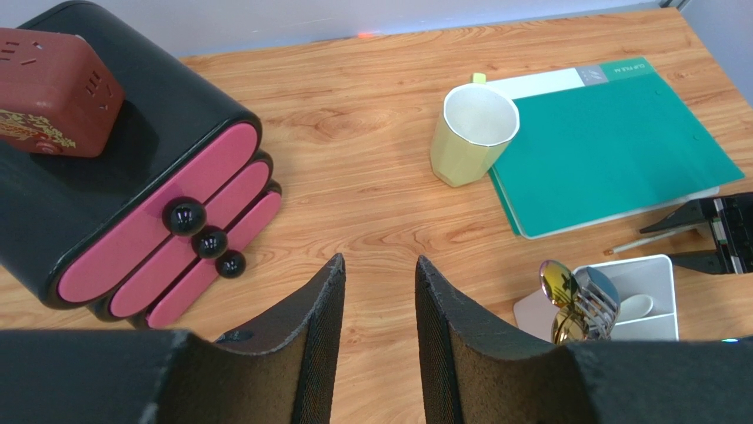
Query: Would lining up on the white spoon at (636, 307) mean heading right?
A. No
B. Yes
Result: B. Yes
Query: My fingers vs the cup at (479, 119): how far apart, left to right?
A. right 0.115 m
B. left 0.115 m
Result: A. right 0.115 m
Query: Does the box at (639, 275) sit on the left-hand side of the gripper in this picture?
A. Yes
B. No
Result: B. No
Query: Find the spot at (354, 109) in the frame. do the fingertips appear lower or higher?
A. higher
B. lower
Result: B. lower
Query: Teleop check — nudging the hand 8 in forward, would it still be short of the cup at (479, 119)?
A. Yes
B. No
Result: A. Yes
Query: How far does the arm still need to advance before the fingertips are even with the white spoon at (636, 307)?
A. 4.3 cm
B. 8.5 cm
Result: B. 8.5 cm
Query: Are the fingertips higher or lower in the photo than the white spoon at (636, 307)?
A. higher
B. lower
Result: A. higher
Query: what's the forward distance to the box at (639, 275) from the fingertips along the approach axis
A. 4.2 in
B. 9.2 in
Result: A. 4.2 in
